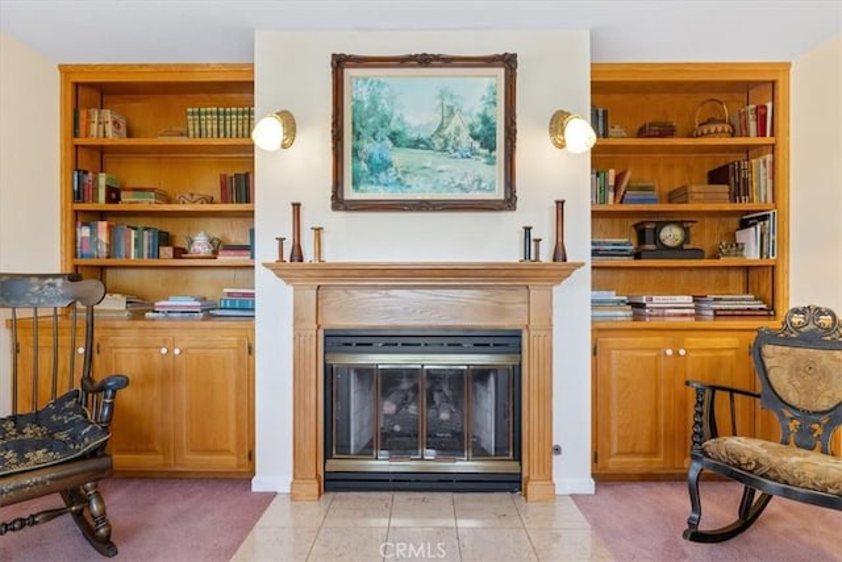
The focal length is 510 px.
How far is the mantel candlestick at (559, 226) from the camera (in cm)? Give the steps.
Edges: (560, 199), (559, 262)
Real size ≈ 32.4 cm
Size in the image = √((560 - 559)² + (262 - 199)²) = 63 px
Distance = focal length × real size / size in the image = 510 × 32.4 / 63 = 262.3 cm
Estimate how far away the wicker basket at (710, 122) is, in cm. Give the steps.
Edges: (693, 130), (733, 130)
Real size ≈ 24.5 cm
Size in the image = 733 - 693 = 40 px
Distance = focal length × real size / size in the image = 510 × 24.5 / 40 = 312.4 cm
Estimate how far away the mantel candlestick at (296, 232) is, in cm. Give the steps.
Edges: (296, 201), (296, 262)
Real size ≈ 31.2 cm
Size in the image = 262 - 201 = 61 px
Distance = focal length × real size / size in the image = 510 × 31.2 / 61 = 260.9 cm
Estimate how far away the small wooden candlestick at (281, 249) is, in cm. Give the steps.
Edges: (280, 236), (280, 262)
Real size ≈ 13.6 cm
Size in the image = 262 - 236 = 26 px
Distance = focal length × real size / size in the image = 510 × 13.6 / 26 = 266.8 cm
